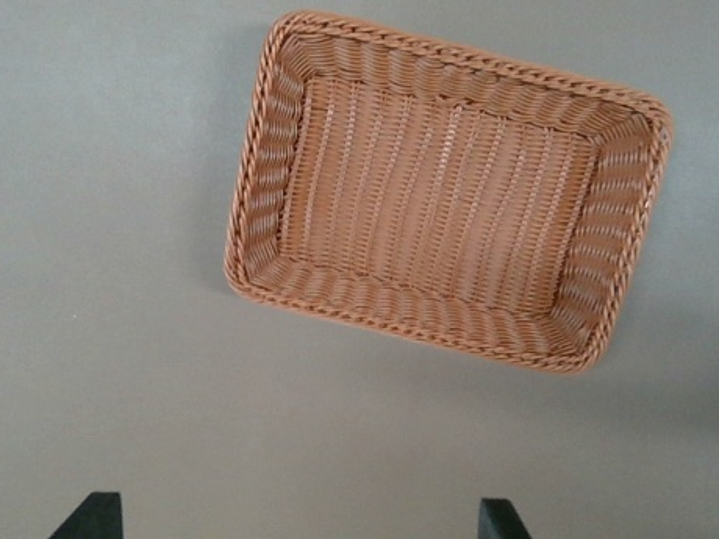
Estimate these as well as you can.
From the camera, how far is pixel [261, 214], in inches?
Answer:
~21.5 inches.
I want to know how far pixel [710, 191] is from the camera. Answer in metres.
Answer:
~0.579 metres.
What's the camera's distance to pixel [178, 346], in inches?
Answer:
~23.7 inches.
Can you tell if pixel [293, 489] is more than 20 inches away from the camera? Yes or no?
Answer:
Yes.
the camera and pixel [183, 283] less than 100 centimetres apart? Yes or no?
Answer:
Yes.
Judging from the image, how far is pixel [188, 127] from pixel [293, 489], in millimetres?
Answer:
~381 millimetres.
